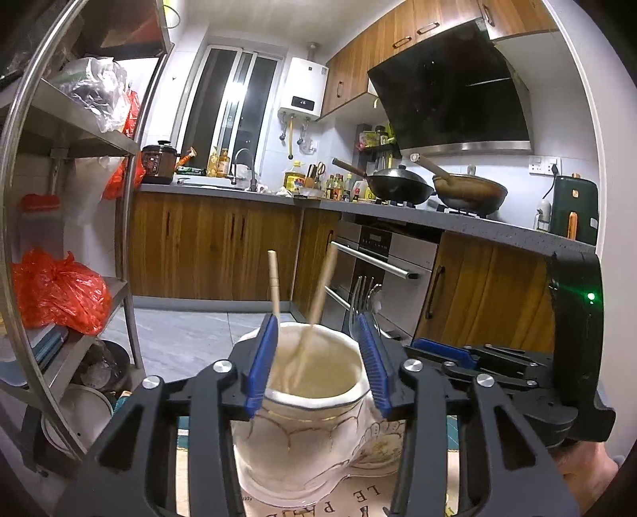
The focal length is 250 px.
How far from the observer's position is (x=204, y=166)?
1.82 m

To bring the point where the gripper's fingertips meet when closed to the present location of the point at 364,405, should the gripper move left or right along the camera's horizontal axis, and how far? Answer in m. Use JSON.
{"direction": "right", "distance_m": 0.030}

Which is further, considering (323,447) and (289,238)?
(289,238)

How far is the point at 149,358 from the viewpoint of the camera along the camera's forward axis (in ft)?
2.94

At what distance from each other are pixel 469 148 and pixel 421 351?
48.41 inches

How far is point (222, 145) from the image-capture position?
1842 millimetres

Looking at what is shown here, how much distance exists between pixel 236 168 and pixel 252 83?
91.3cm

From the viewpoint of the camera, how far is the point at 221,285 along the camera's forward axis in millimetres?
1465

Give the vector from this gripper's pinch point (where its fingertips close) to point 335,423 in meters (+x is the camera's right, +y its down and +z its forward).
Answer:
(0.011, 0.051, -0.022)

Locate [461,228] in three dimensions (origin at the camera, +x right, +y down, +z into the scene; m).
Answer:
(0.348, -0.078, 0.508)

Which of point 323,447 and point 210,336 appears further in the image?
point 210,336

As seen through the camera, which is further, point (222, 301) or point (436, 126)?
point (222, 301)

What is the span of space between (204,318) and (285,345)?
1.43 metres

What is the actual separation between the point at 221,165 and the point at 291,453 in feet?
6.81

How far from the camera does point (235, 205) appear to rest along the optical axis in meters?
1.38

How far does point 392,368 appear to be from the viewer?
8.4 cm

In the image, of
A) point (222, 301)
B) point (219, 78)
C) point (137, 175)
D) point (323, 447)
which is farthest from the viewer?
point (219, 78)

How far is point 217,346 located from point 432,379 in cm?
128.4

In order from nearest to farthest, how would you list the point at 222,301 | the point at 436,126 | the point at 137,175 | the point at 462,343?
1. the point at 462,343
2. the point at 137,175
3. the point at 436,126
4. the point at 222,301

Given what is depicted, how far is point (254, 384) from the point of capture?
76 millimetres

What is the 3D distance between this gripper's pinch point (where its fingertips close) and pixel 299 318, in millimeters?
1446

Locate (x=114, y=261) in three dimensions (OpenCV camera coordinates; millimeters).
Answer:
(-1247, 3, 1147)

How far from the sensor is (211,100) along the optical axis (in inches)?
66.31

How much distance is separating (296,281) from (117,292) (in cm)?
117.4

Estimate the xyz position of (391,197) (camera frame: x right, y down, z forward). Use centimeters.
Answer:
(37.0, -30.8, 113.0)

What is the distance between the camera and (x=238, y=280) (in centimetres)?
150.3

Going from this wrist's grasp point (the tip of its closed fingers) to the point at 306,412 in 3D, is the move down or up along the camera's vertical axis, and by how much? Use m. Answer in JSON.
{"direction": "down", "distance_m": 0.037}
